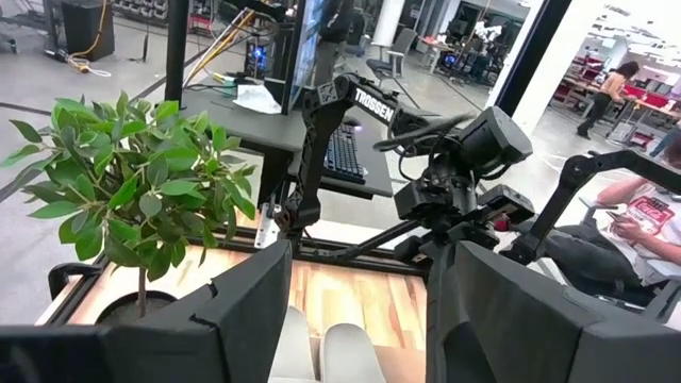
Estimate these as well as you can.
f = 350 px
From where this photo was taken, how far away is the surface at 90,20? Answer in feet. approximately 11.5 ft
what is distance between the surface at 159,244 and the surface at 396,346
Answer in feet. approximately 1.8 ft
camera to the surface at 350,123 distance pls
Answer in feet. approximately 4.8 ft
